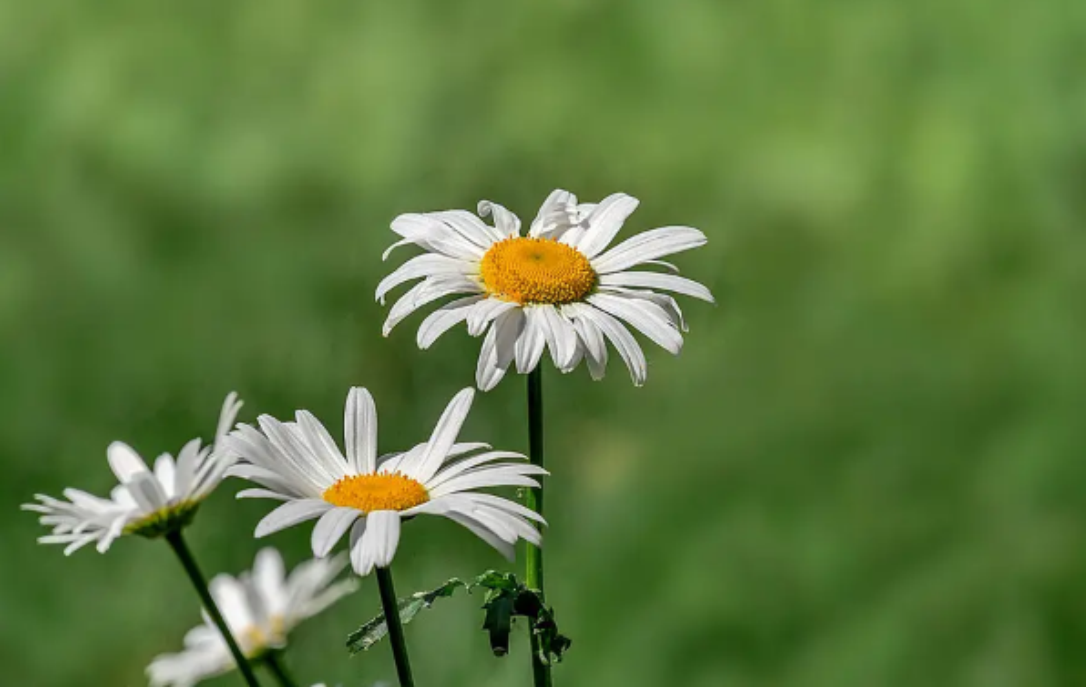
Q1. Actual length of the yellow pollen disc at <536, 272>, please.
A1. 18 mm

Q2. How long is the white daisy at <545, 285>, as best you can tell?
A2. 50 mm

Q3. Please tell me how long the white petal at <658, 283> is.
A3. 17 mm

